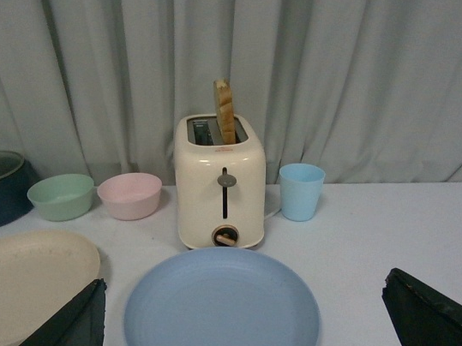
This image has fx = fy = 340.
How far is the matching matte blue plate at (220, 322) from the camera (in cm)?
38.0
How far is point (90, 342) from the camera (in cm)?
9.0
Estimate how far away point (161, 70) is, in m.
0.589
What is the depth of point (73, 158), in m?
0.690
